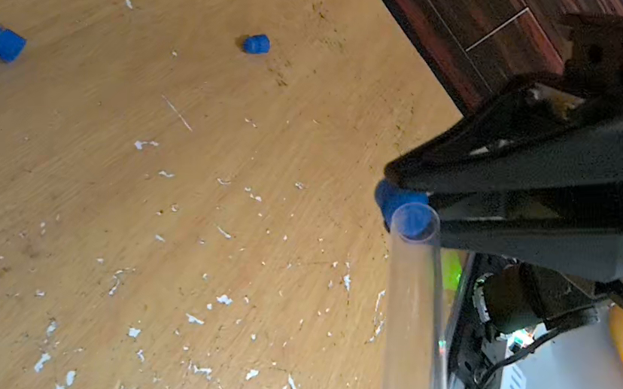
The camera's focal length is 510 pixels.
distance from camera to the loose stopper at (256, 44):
472 mm
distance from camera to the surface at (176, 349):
337 mm
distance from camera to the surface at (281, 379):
377 mm
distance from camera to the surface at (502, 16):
658 mm
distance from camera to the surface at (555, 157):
146 mm
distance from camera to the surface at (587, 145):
142 mm
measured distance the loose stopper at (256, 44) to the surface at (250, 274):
201 mm
